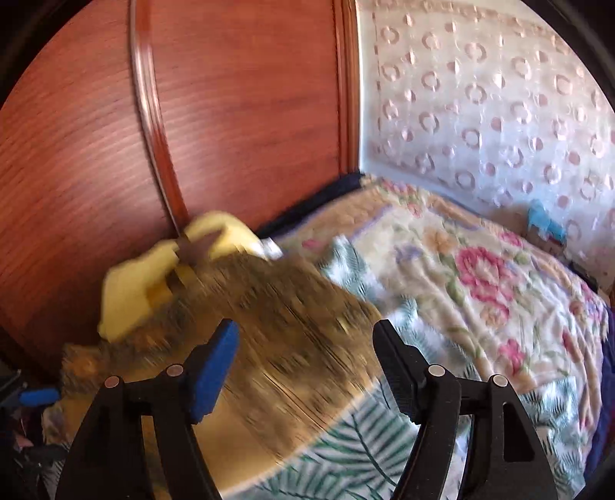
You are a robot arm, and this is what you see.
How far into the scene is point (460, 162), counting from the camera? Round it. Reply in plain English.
Estimated at 1.26 meters.
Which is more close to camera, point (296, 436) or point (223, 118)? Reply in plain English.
Should be point (296, 436).
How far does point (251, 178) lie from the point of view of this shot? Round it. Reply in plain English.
Maybe 0.68 meters.
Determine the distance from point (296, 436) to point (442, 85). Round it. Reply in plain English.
Just about 1.79 meters.
